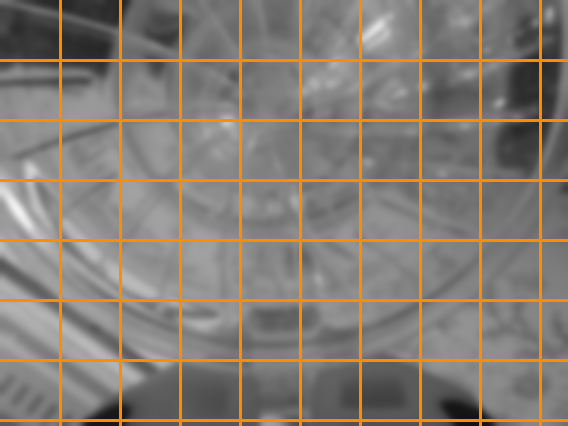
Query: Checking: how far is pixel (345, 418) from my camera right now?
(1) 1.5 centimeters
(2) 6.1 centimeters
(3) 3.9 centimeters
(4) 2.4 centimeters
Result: 2
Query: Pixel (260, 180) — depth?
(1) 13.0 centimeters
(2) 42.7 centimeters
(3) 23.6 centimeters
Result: 1
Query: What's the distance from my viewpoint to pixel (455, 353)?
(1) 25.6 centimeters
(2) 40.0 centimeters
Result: 1
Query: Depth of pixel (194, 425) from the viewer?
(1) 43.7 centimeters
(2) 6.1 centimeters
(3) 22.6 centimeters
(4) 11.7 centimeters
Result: 2
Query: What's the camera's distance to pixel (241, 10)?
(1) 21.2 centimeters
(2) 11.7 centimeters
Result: 2
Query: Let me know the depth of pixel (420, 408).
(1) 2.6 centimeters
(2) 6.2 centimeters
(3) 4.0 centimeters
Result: 2
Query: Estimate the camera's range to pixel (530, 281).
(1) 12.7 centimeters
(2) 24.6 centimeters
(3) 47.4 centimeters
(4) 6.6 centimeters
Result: 2
